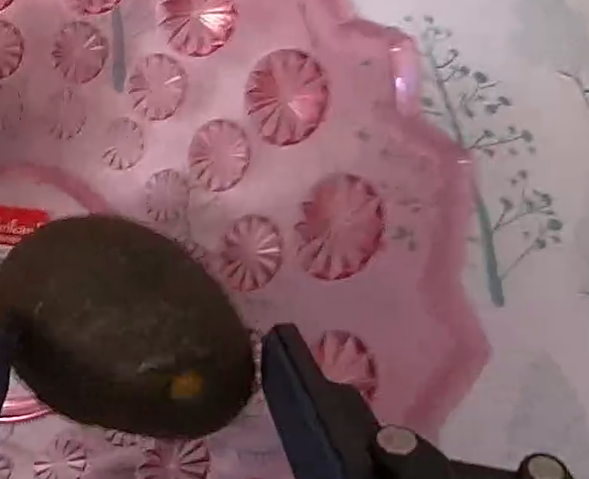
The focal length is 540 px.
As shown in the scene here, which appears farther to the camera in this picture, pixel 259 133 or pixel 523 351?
pixel 523 351

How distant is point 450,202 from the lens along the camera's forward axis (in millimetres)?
130

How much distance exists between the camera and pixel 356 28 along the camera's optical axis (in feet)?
0.479

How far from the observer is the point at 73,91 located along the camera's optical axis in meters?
0.181

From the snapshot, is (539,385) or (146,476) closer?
(146,476)

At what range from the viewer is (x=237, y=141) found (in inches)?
6.67

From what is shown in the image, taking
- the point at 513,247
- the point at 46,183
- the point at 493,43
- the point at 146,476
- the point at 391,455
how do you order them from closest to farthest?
1. the point at 391,455
2. the point at 146,476
3. the point at 46,183
4. the point at 513,247
5. the point at 493,43

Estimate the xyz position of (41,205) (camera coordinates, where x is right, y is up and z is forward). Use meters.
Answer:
(-0.090, 0.012, 0.177)

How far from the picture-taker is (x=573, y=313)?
0.202 m

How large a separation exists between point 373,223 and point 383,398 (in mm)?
45

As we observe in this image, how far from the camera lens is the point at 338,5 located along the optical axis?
148 mm

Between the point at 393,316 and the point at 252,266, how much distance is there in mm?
50

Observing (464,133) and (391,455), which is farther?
(464,133)

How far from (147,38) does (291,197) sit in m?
0.077

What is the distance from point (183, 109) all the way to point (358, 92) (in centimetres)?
6.3

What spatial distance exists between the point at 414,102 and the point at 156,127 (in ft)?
0.296

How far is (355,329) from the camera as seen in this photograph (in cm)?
13.6

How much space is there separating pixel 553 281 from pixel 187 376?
0.166 meters

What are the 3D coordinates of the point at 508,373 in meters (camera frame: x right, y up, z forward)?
(0.084, -0.050, 0.190)

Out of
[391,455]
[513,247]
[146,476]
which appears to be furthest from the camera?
[513,247]

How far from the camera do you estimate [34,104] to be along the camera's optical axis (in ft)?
0.595

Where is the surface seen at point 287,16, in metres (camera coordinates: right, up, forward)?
(0.000, 0.067, 0.156)

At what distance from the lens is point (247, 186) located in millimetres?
168
